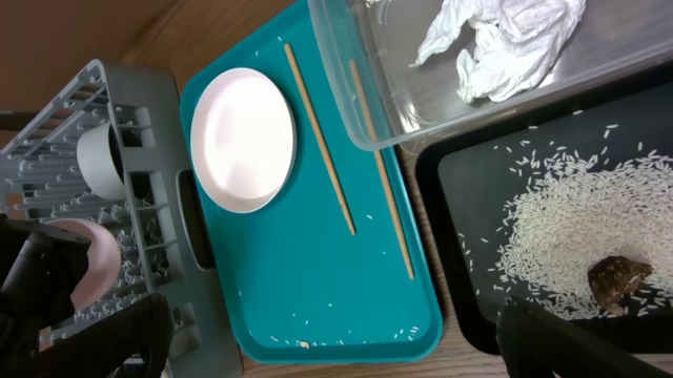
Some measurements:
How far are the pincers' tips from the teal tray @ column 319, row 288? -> 0.334 m.
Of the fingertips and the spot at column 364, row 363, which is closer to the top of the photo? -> The fingertips.
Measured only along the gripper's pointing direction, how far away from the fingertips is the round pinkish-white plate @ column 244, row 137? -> 0.375 m.
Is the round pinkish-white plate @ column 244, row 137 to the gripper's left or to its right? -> Left.
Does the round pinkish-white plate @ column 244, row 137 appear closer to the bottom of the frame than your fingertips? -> No.
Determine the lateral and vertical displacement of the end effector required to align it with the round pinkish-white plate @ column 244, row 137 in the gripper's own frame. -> 0.123 m to the left, 0.058 m down.
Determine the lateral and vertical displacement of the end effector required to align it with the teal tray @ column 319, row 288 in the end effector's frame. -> 0.019 m to the left, 0.214 m down.
